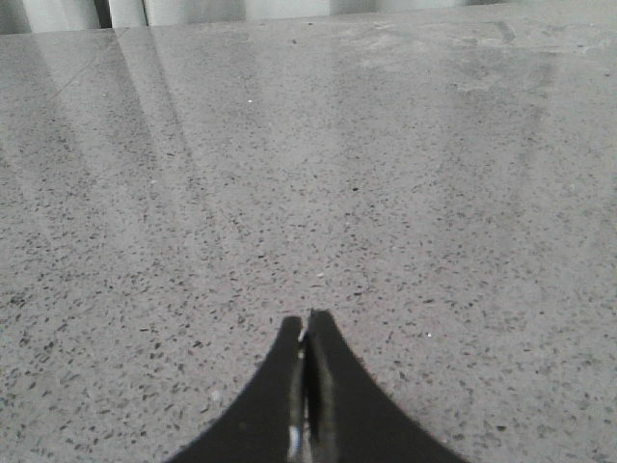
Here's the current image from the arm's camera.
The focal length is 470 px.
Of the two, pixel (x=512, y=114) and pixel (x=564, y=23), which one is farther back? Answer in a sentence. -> Pixel (x=564, y=23) is more distant.
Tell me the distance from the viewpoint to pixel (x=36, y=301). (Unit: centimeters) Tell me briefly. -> 20.4 centimeters, roughly.
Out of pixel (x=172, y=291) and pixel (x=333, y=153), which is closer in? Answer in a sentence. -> It looks like pixel (x=172, y=291) is nearer.
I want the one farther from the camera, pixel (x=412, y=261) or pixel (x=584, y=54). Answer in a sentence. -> My answer is pixel (x=584, y=54).
